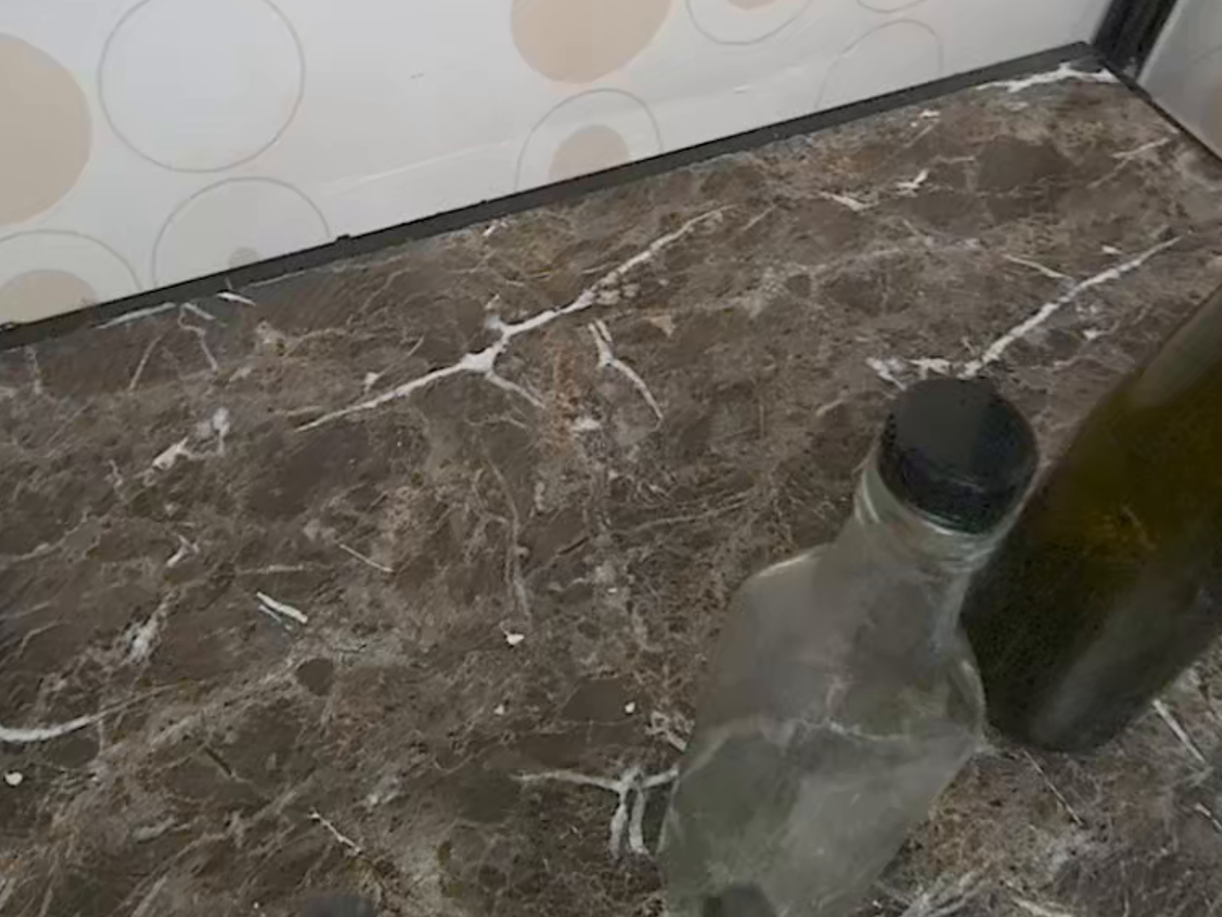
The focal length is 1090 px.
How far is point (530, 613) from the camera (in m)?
0.481
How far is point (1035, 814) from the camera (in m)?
0.434
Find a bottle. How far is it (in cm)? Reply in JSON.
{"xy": [836, 728], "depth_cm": 25.8}
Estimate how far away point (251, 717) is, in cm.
44.8
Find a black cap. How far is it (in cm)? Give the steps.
Pixel: (954, 452)
Endpoints: (918, 509), (996, 392)
Apparent size = sqrt((996 - 918)^2 + (509 - 392)^2) = 141 px
True size: about 2.8 cm
Distance from the camera = focal length * true size / apparent size = 1090 * 2.8 / 141 = 21.6 cm
